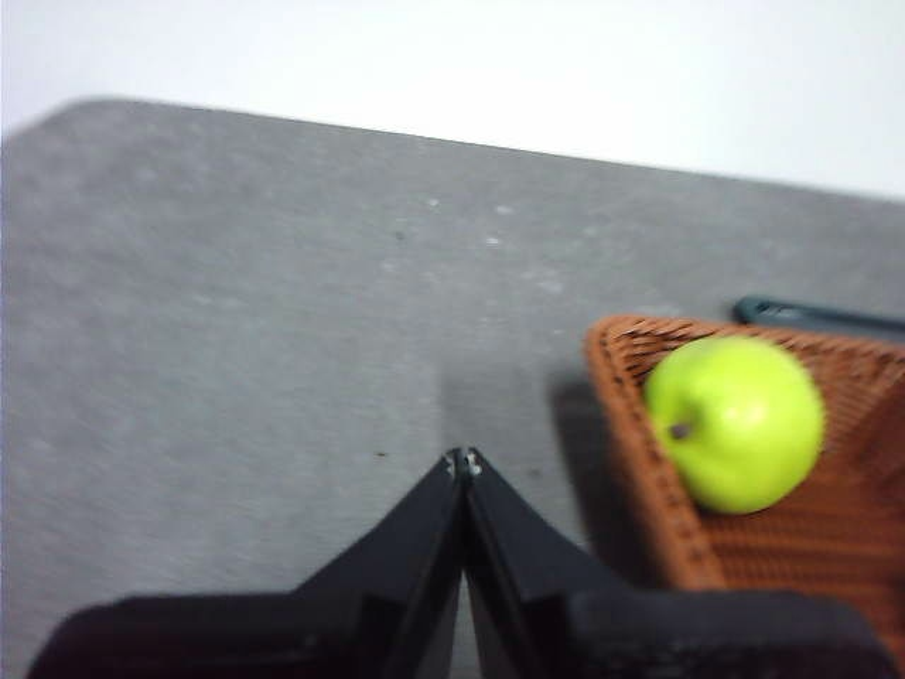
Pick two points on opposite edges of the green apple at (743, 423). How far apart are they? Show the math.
Physical span ≈ 7.0 cm
Edges: (690, 342), (788, 492)
Span in the image = √((788 − 690)² + (492 − 342)²) = 179 px
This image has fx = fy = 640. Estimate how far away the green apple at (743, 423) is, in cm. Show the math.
Distance from the camera = focal length × physical span ÷ span in the image = 640 × 7.0 ÷ 179 = 25.0 cm
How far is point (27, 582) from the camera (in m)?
0.223
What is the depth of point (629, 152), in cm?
77.0
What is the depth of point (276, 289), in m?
0.410
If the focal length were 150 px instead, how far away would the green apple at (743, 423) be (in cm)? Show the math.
Distance from the camera = focal length × physical span ÷ span in the image = 150 × 7.0 ÷ 179 = 5.9 cm
